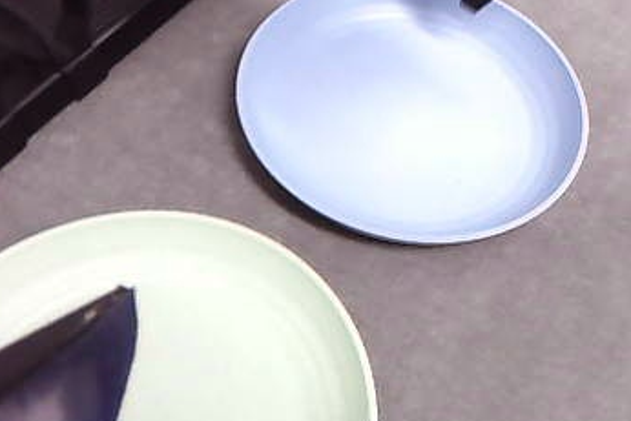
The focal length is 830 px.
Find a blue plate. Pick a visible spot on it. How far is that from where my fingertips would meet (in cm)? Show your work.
Where the fingertips would meet: pixel (416, 310), depth ≈ 13.3 cm
Blue plate: pixel (425, 123), depth ≈ 48.5 cm
Forward = object depth - fingertip depth = 48.5 - 13.3 = 35.2 cm
Right of the fingertips ≈ 0.5 cm
Down from the fingertips ≈ -3.9 cm
Straight-line distance = sqrt(forward^2 + right^2 + down^2) = sqrt(35.2^2 + 0.5^2 + (-3.9)^2) = 35.4 cm
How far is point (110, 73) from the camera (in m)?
0.473
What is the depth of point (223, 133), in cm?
46.0
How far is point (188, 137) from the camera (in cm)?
45.5
